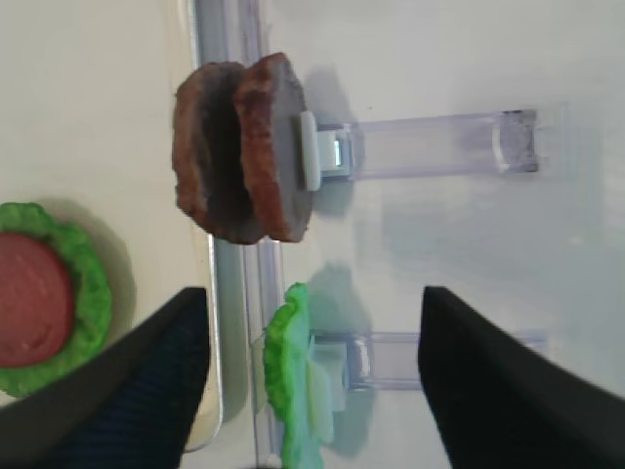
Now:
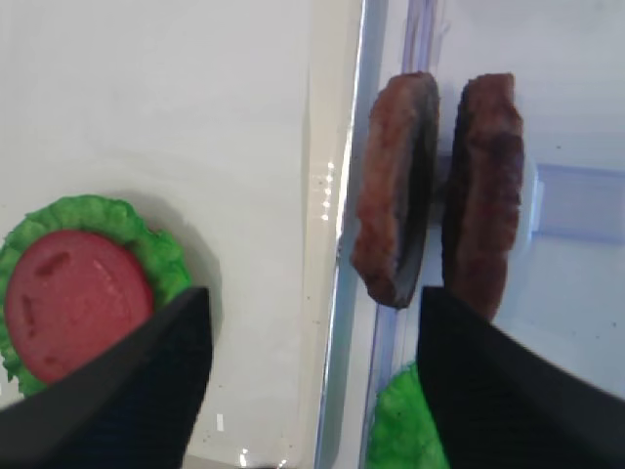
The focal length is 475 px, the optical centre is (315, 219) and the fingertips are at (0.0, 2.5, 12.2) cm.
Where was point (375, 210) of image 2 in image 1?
[181, 161]
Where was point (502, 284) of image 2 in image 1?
[280, 202]
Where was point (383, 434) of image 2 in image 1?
[271, 358]
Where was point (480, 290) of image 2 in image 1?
[266, 208]
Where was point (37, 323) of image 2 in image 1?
out of view
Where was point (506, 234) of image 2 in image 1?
[266, 161]
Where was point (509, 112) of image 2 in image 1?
[262, 77]
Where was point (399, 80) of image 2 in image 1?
[199, 68]
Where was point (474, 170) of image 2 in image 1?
[240, 121]
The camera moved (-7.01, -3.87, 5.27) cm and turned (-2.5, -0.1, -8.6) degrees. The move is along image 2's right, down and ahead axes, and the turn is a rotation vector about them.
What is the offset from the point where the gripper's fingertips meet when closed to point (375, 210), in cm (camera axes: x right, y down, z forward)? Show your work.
Match in image 1: (181, 161)
Lens distortion: small
With the camera's turn undone = (181, 161) rotated by (2.5, 0.1, 8.6) degrees = (193, 120)
Parallax in x = 193 - 375 = -182 px
Pixels from centre = 193 - 315 = -122 px
Depth = (focal length * move right - pixels from centre * move ahead) / parallax = (475 * (-7.01) - (-122) * 5.27) / (-182) = (-3329.75 - (-642.94)) / (-182) = -2686.81 / (-182) = 14.8 cm
Right of the camera = (x - centre x) * depth / focal length = (375 - 315) * 14.8 / 475 = 1.9 cm
Down from the camera = (y - centre y) * depth / focal length = (210 - 219) * 14.8 / 475 = -0.3 cm
Offset = (right, down, depth) - fingertips = (1.9, -0.3, 14.8) - (0.0, 2.5, 12.2) = (1.9, -2.8, 2.6) cm
Between the fingers? no
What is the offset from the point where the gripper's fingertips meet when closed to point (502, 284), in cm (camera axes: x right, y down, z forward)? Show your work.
Match in image 1: (280, 202)
Lens distortion: small
With the camera's turn undone = (280, 202) rotated by (2.5, 0.1, 8.6) degrees = (285, 176)
Parallax in x = 285 - 502 = -217 px
Pixels from centre = 285 - 315 = -30 px
Depth = (focal length * move right - pixels from centre * move ahead) / parallax = (475 * (-7.01) - (-30) * 5.27) / (-217) = (-3329.75 - (-158.1)) / (-217) = -3171.65 / (-217) = 14.6 cm
Right of the camera = (x - centre x) * depth / focal length = (502 - 315) * 14.6 / 475 = 5.7 cm
Down from the camera = (y - centre y) * depth / focal length = (284 - 219) * 14.6 / 475 = 2.0 cm
Offset = (right, down, depth) - fingertips = (5.7, 2.0, 14.6) - (0.0, 2.5, 12.2) = (5.7, -0.5, 2.4) cm
Between the fingers? no
